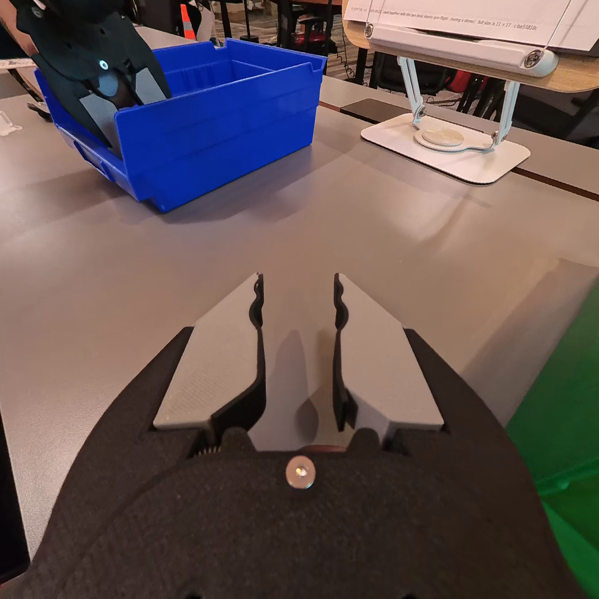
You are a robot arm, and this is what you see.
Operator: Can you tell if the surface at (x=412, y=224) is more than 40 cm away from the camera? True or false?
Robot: false
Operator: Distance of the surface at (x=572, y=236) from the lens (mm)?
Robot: About 271 mm from the camera.
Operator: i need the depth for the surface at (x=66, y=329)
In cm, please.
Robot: It's about 20.1 cm away.
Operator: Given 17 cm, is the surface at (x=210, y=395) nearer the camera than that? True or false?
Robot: true
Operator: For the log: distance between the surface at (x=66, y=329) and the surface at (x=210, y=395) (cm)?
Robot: Somewhere around 20.9 cm.
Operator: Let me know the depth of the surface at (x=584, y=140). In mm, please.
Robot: Looks like 1066 mm.
